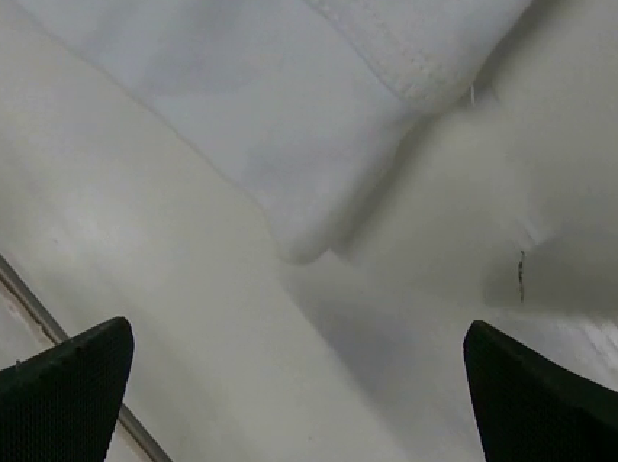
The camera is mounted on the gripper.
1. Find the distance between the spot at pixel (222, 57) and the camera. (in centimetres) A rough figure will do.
Around 16 centimetres.
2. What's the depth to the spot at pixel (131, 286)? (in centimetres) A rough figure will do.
I'd estimate 25 centimetres.
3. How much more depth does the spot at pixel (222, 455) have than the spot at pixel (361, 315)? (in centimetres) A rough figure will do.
10 centimetres, approximately.
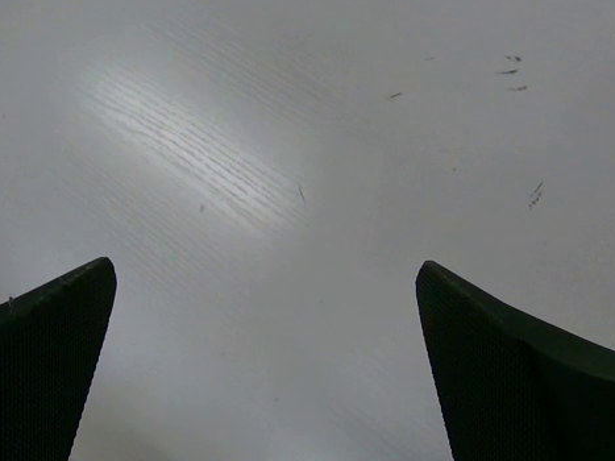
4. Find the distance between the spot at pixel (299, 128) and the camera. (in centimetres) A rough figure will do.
Around 37 centimetres.
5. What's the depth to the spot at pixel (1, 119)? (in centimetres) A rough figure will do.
I'd estimate 38 centimetres.
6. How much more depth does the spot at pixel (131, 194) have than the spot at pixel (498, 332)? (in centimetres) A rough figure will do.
27 centimetres, approximately.
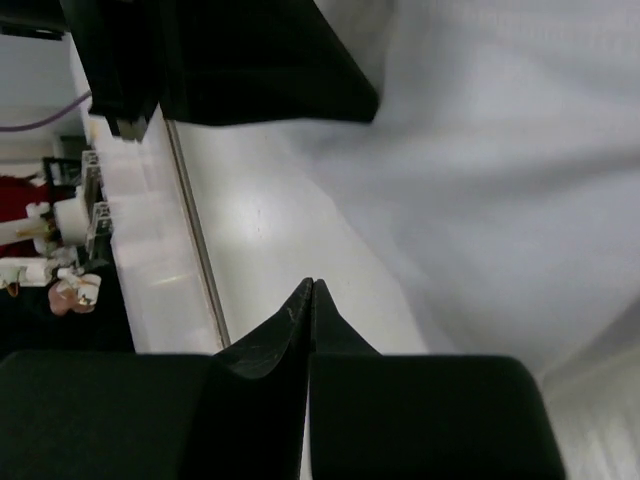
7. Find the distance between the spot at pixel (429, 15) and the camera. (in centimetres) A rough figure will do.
Around 14 centimetres.
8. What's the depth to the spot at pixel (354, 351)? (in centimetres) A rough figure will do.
I'd estimate 8 centimetres.
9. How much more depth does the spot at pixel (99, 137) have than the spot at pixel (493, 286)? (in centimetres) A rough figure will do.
64 centimetres, approximately.
